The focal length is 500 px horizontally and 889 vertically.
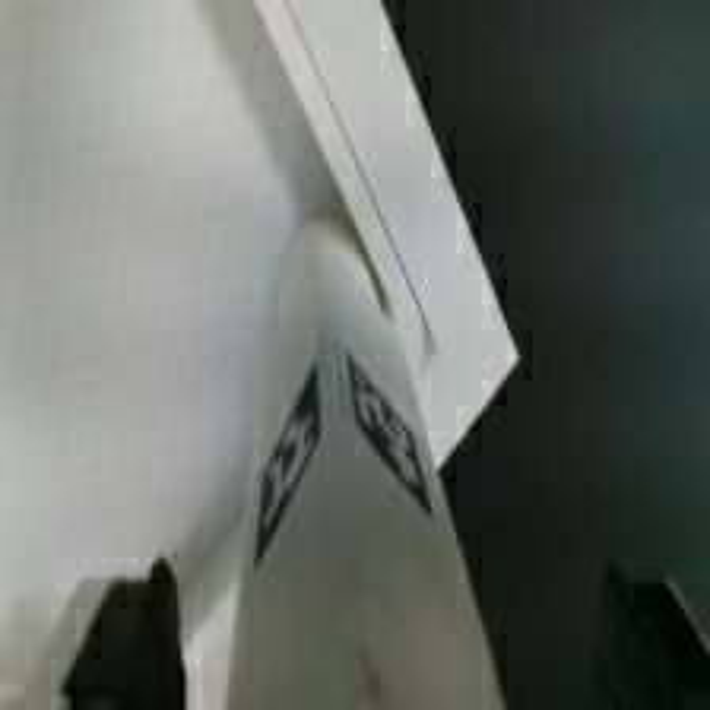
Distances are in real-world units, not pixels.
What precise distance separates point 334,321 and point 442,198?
0.05 m

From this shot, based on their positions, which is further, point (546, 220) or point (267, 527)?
point (546, 220)

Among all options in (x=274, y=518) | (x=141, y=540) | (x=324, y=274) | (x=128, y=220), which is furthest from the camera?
(x=141, y=540)

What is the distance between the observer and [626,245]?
0.654ft

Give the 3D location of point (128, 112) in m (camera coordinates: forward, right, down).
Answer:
(0.166, -0.076, -0.044)

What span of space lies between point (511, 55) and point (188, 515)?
0.15 meters

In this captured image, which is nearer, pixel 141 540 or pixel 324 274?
pixel 324 274

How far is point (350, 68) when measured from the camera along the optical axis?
0.478 ft

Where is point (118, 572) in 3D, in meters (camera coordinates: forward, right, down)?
(0.195, -0.093, 0.048)

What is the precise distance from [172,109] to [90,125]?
0.087 feet

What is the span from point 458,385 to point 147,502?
0.389ft

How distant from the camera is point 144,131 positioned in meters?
0.17

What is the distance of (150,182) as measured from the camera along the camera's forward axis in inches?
6.73

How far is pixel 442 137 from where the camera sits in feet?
0.59

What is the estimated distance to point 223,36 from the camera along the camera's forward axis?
0.17 metres

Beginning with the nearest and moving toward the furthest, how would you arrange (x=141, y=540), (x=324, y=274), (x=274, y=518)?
(x=274, y=518) → (x=324, y=274) → (x=141, y=540)

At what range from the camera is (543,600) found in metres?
0.23

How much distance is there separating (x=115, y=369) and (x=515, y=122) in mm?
153

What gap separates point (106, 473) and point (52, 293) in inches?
1.61

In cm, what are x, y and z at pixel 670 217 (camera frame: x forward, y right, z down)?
(19.9, 12.3, -3.0)

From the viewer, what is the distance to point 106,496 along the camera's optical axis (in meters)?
0.19

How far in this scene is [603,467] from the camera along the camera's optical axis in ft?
0.72

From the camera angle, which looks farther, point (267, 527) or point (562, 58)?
point (562, 58)
